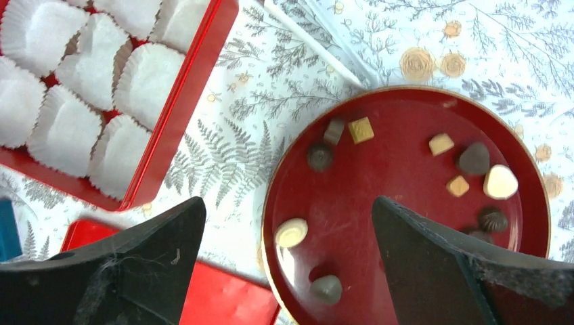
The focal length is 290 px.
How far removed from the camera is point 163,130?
26.9 cm

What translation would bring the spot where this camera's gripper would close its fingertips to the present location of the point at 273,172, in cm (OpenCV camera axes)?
(-1.8, -1.0, 17.6)

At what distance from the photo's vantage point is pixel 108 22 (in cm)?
29.7

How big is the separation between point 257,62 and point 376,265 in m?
0.261

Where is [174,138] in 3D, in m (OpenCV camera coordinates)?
(-0.120, -0.028, 0.303)

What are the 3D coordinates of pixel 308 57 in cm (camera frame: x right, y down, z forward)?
(2.1, -11.9, 32.1)

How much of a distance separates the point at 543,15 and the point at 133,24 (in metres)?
0.445

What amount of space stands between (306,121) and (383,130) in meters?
0.085

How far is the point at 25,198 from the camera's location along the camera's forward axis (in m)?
0.323

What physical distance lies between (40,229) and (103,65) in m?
0.197

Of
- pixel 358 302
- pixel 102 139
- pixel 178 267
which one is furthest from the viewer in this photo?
pixel 358 302

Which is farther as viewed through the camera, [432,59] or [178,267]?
[432,59]

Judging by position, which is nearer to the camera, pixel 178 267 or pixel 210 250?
pixel 178 267

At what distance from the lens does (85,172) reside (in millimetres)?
310

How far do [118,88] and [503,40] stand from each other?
42.1cm

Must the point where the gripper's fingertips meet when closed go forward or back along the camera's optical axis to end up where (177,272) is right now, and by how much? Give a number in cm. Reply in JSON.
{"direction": "back", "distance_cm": 3.7}

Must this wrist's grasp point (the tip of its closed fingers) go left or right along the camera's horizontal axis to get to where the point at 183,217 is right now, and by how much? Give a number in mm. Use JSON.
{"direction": "left", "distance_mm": 43}

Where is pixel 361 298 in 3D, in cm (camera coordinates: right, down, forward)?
(8.1, 15.0, 32.8)

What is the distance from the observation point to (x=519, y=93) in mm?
325

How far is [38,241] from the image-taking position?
1.065 feet

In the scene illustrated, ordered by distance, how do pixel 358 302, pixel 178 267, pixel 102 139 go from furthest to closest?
pixel 358 302 → pixel 102 139 → pixel 178 267

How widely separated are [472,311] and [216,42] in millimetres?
304

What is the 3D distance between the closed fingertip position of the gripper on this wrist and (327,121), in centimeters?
17.5

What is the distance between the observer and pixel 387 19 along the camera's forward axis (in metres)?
0.320

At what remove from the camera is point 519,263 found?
2.45 inches

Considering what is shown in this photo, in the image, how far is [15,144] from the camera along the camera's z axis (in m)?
0.300
